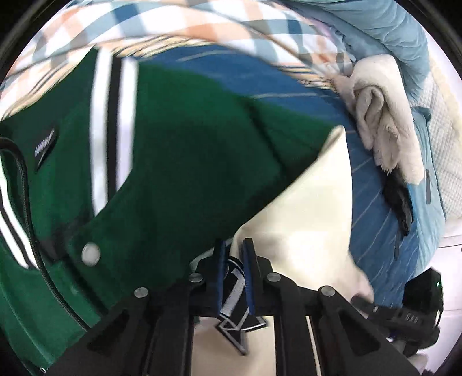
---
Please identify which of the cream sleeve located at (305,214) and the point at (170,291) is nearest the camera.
the point at (170,291)

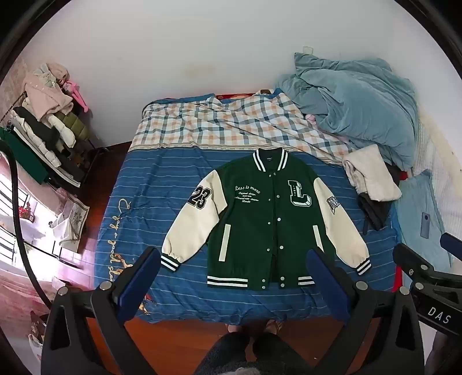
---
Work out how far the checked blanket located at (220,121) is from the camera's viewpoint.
about 1023 millimeters

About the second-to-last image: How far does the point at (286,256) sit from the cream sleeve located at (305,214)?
about 38 millimeters

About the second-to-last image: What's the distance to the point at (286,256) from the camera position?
about 131 millimeters

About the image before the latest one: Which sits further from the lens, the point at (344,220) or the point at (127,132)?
the point at (344,220)

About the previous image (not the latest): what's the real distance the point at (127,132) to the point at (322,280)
about 229 millimeters

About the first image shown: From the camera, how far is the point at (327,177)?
about 142 millimeters

